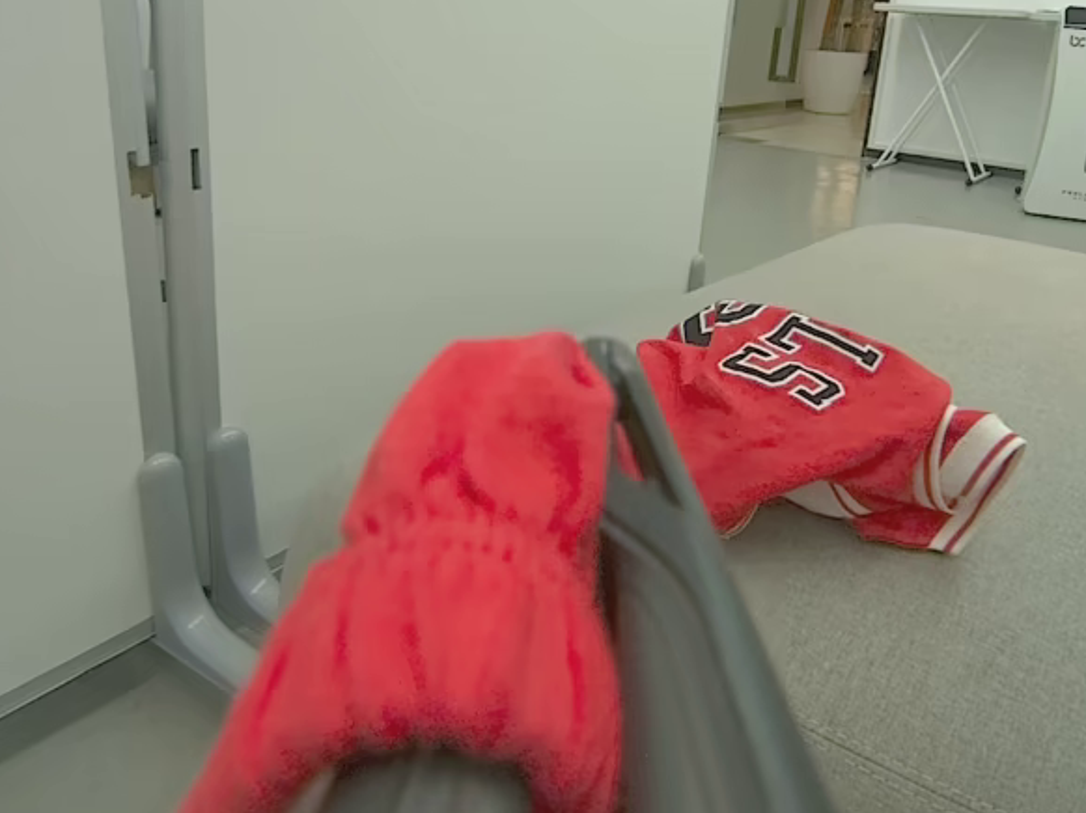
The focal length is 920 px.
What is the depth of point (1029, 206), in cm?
300.2
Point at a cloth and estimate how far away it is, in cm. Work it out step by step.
Location: (816, 418)
Opposite edges: (820, 513), (837, 327)
Span in the image = √((837 - 820)² + (513 - 327)²) = 187 px
Physical span ≈ 9.9 cm
Distance = focal length × physical span / span in the image = 920 × 9.9 / 187 = 48.7 cm
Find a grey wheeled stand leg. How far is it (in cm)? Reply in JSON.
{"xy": [194, 633], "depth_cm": 76.8}
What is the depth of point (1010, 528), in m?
0.502
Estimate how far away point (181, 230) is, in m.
0.731
